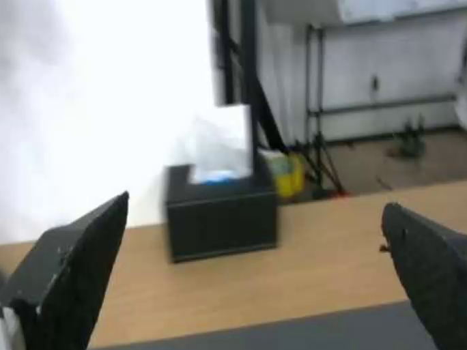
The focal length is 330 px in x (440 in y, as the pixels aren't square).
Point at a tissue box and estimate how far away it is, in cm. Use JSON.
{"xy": [229, 217], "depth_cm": 57.6}
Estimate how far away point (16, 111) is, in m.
0.606
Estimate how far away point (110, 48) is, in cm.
58.2
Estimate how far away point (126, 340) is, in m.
0.475
